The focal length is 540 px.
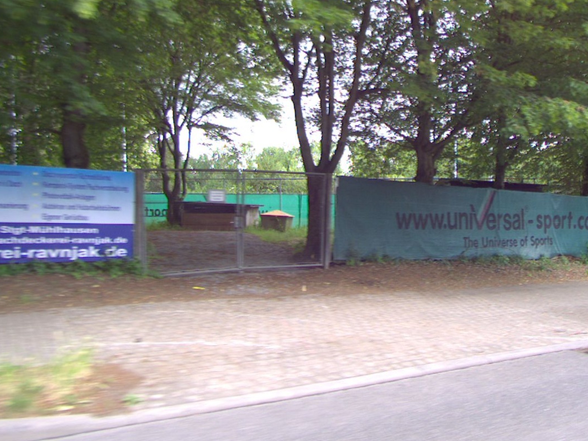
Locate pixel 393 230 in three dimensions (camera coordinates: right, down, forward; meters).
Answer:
(2.42, 0.24, 13.13)

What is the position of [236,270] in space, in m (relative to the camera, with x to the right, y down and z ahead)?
(-1.19, 0.99, 11.28)

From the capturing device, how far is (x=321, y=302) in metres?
8.63

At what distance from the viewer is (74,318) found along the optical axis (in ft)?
22.9

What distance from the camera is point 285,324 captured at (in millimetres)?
7247

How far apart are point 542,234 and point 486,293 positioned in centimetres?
694

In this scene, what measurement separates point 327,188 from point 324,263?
163cm

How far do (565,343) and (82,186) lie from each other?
8.14m

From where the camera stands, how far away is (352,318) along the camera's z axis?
7.66m

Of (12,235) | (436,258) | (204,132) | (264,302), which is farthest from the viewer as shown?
(204,132)

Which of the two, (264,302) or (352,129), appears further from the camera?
(352,129)

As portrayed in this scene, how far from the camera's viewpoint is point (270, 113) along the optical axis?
79.1 ft

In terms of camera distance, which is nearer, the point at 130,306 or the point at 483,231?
the point at 130,306

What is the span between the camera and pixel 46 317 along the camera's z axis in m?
7.01

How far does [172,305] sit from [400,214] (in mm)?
7010

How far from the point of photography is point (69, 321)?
6.82 meters

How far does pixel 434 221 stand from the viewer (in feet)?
45.2

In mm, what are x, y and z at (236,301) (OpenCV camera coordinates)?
(-885, 1192, 8356)

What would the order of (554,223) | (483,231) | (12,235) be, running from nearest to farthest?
(12,235) → (483,231) → (554,223)

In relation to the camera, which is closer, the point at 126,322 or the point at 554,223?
the point at 126,322

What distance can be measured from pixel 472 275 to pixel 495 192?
371cm

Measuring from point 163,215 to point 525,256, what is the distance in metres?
18.4

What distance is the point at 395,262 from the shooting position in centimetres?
1235
